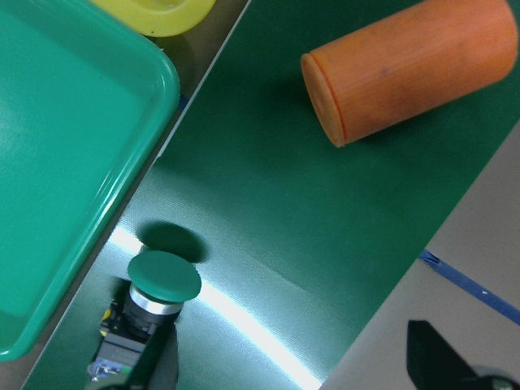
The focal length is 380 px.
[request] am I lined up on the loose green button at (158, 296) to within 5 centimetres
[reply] No.
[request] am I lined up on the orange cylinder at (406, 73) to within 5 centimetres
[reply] No.
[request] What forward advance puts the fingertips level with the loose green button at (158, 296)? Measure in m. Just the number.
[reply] 0.029
